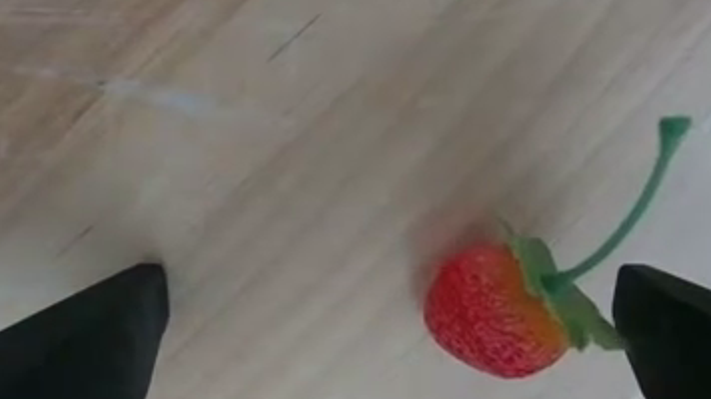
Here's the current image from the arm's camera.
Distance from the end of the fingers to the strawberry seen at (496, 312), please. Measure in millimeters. About 17 millimeters.
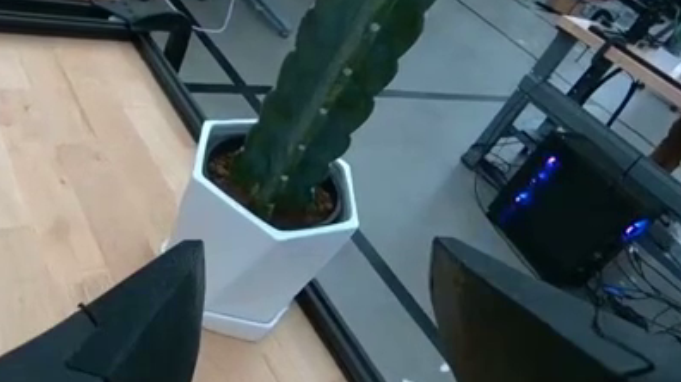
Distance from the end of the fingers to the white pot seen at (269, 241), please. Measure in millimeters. About 271 millimeters.
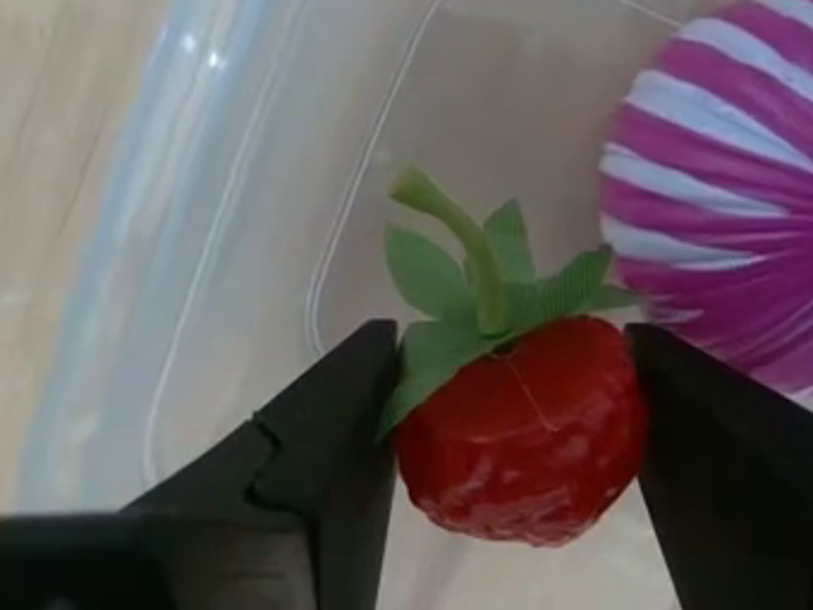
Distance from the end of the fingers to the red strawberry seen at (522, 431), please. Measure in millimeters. About 25 millimeters.
